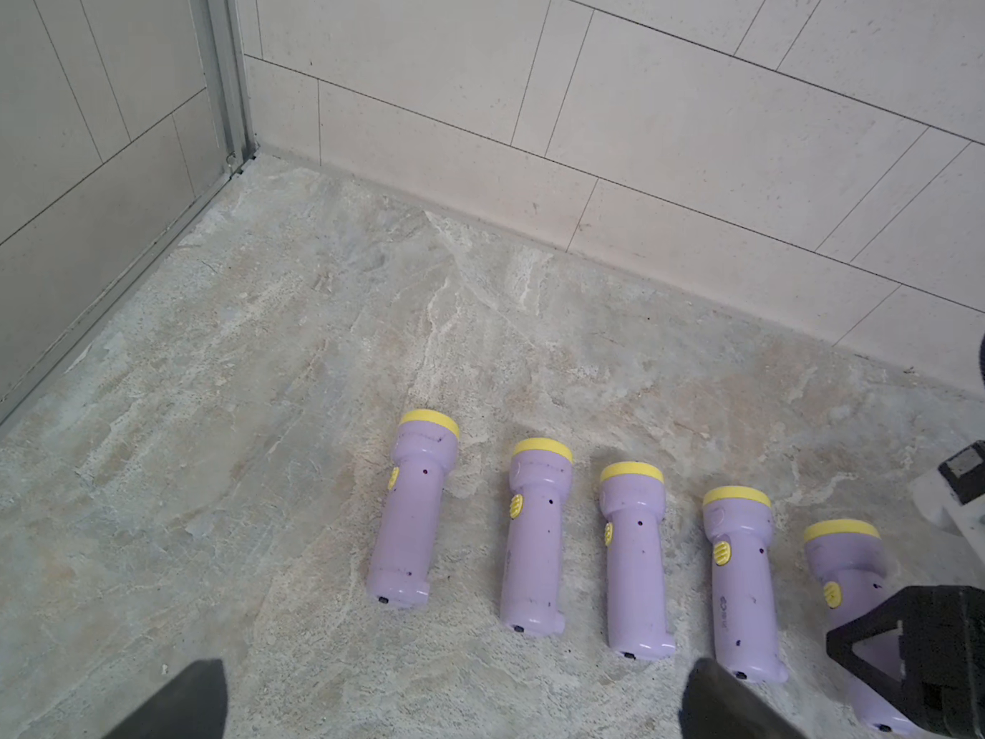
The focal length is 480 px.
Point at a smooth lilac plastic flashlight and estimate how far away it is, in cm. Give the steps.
Pixel: (426, 437)
Endpoints: (385, 502), (438, 513)
Size in the image = sqrt((438 - 385)^2 + (513 - 502)^2) = 54 px
Physical size ≈ 3.5 cm
Depth = focal length * physical size / size in the image = 480 * 3.5 / 54 = 31.1 cm
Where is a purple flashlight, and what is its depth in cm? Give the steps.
Pixel: (631, 482)
Endpoints: (607, 563), (661, 559)
Size in the image = sqrt((661 - 607)^2 + (563 - 559)^2) = 54 px
Physical size ≈ 3.5 cm
Depth = focal length * physical size / size in the image = 480 * 3.5 / 54 = 31.1 cm
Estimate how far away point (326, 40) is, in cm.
47.6
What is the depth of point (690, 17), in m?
0.39
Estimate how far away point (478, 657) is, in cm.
29.7
